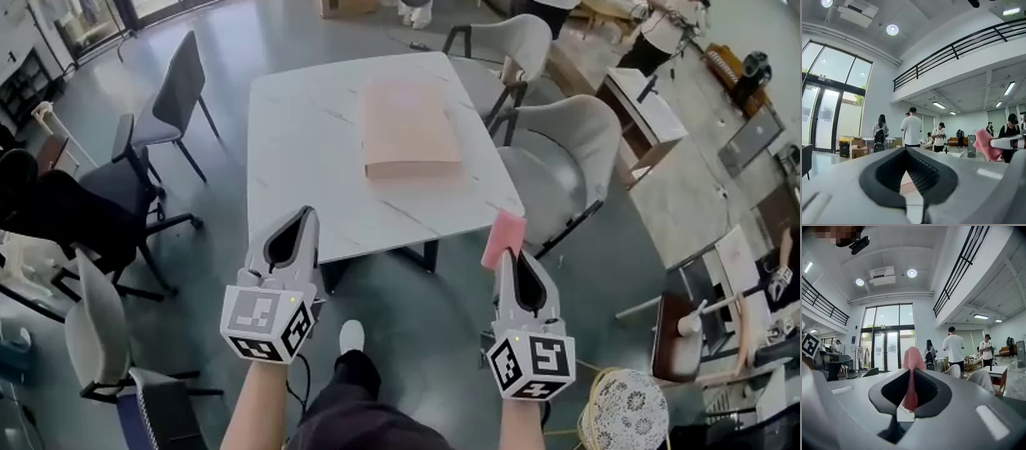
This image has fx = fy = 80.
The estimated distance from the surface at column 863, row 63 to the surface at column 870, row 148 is 3.7 metres.
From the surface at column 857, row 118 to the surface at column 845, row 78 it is 1.7 metres.
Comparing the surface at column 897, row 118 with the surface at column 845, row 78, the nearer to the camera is the surface at column 845, row 78.
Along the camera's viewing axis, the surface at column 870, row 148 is 2.2 metres out.
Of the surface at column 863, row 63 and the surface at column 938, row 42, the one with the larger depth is the surface at column 863, row 63.
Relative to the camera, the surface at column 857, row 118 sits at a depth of 2.7 metres.
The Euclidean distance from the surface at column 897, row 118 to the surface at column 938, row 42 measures 3.7 metres.
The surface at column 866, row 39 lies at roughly 2.6 metres from the camera.
